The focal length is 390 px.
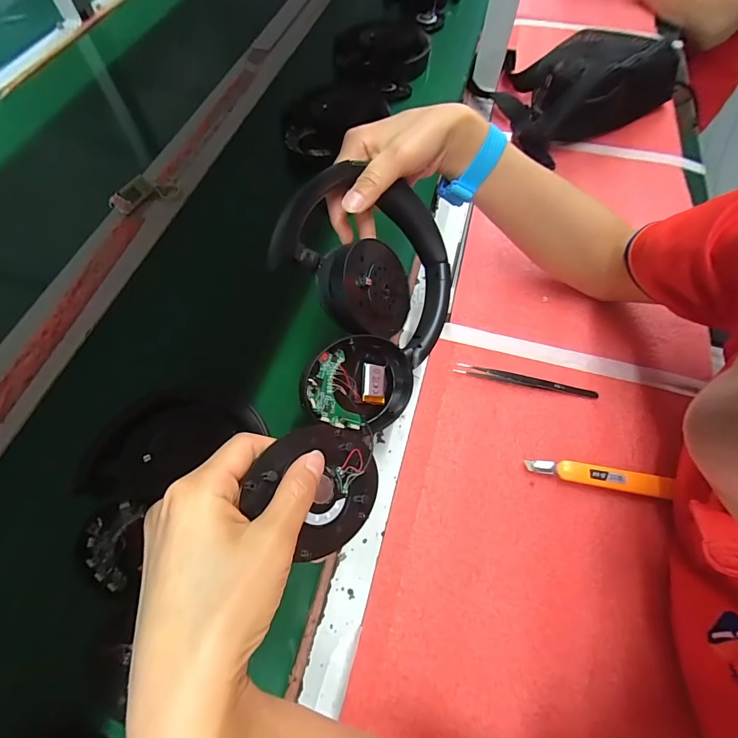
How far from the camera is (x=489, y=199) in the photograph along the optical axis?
0.362 meters

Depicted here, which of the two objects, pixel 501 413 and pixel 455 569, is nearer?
pixel 455 569

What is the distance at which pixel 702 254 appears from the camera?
28.0 cm

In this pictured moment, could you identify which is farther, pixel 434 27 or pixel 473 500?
pixel 434 27

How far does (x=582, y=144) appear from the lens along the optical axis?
0.535m

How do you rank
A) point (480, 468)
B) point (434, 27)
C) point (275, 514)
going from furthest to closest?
point (434, 27)
point (480, 468)
point (275, 514)

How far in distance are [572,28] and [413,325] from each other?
2.388ft

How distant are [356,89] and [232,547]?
2.190ft

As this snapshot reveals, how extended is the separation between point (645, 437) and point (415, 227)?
0.280 metres

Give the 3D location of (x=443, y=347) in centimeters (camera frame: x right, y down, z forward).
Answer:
(7.6, -2.2, 39.7)

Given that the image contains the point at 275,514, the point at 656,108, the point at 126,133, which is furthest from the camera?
the point at 126,133

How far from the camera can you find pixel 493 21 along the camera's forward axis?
752 mm

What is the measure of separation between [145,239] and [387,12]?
0.660 m

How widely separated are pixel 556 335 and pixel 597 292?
0.062m

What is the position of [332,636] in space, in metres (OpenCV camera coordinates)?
(-0.027, 0.199, 0.290)

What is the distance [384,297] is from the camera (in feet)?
0.981

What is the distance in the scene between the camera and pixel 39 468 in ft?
1.399

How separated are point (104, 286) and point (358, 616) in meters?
0.425

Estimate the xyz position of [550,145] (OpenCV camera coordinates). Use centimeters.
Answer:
(24.7, -30.5, 53.2)

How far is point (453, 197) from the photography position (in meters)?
0.356

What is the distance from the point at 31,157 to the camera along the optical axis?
2.133 feet

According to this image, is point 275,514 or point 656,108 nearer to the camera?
point 275,514

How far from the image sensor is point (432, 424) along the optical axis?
361mm
